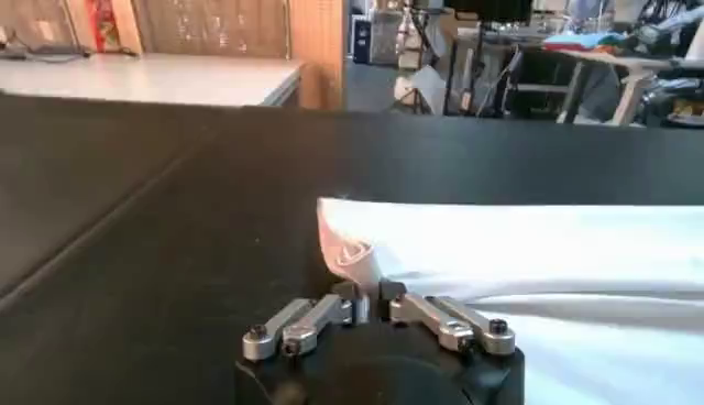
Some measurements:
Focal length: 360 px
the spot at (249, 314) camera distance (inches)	8.7
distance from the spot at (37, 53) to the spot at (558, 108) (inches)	166.3
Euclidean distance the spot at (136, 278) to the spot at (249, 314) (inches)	3.4
